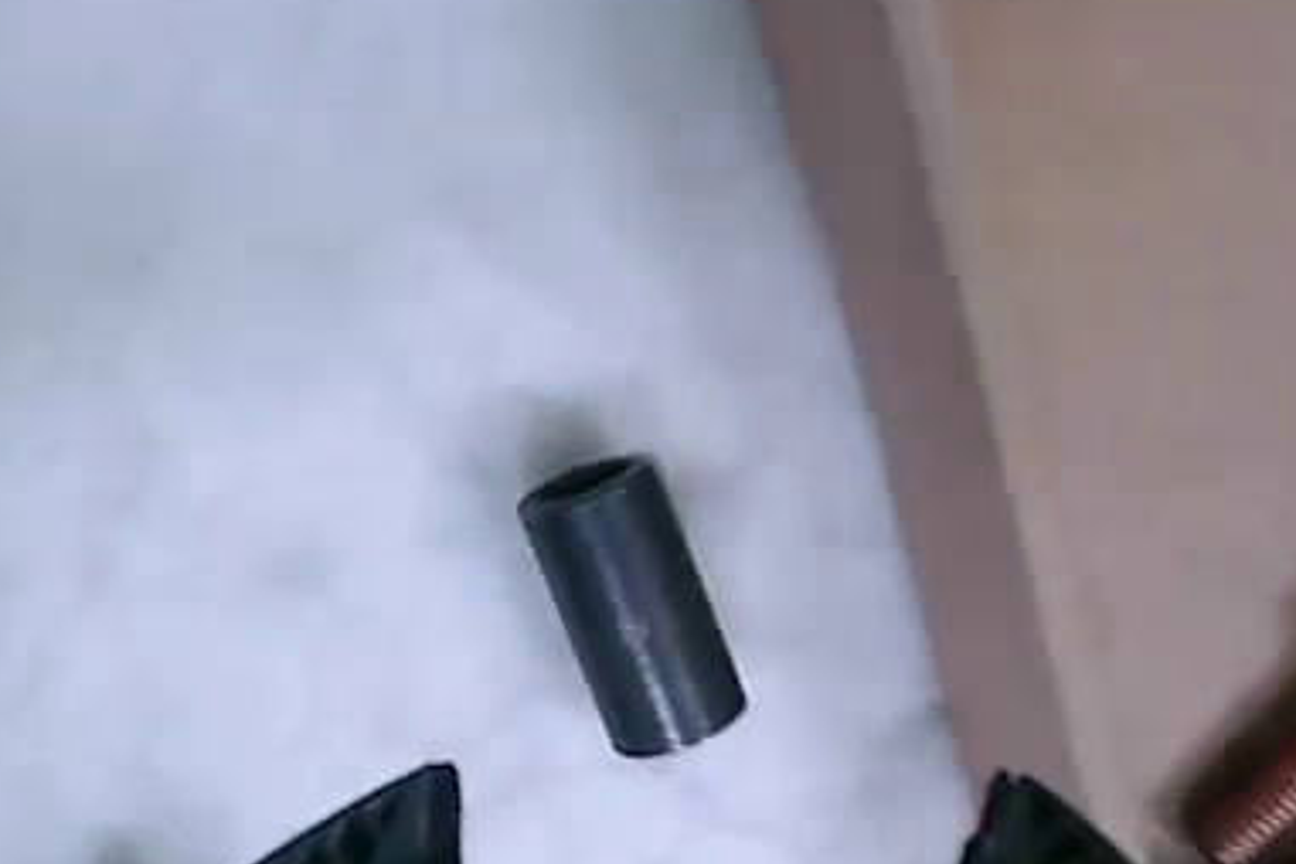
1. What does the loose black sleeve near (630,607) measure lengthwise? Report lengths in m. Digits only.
0.04
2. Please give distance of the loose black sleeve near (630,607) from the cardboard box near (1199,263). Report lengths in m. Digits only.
0.09
